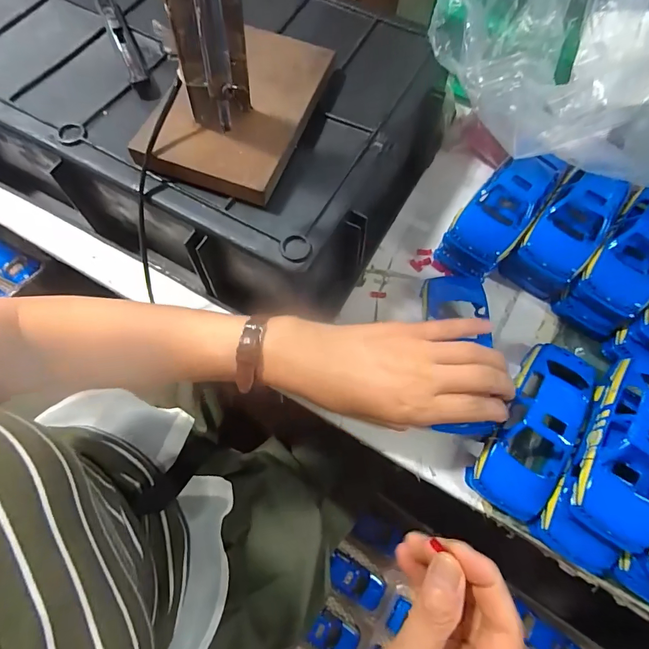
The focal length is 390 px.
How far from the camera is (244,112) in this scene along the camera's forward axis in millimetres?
285

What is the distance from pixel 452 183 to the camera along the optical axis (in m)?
0.391

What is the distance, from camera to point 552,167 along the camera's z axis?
327 millimetres

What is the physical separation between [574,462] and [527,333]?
0.358ft

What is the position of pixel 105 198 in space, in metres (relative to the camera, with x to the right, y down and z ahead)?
(-0.173, -0.099, 0.310)

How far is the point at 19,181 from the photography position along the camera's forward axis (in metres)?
0.362

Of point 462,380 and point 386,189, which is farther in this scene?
point 386,189

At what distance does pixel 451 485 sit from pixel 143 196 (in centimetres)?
30.9

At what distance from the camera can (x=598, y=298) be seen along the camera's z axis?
309 millimetres

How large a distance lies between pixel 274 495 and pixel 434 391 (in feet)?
1.026

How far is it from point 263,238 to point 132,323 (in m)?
0.119

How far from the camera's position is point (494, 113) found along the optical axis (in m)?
0.295

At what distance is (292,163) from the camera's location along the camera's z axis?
0.291m

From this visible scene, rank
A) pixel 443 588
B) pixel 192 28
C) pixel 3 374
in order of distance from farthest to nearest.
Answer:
pixel 3 374, pixel 192 28, pixel 443 588

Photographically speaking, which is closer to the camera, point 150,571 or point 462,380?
point 462,380

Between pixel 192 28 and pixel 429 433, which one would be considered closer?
pixel 192 28

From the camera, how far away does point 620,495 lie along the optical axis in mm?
256

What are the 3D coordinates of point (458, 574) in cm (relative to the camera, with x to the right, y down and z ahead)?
(6.3, 11.8, 18.5)

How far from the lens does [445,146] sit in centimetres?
41.2

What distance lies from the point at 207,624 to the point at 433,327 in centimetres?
35.4

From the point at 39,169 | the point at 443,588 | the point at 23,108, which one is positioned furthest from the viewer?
the point at 39,169

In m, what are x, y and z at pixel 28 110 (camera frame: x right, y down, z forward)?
(-0.225, -0.163, 0.299)

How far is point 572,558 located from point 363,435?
0.163 metres
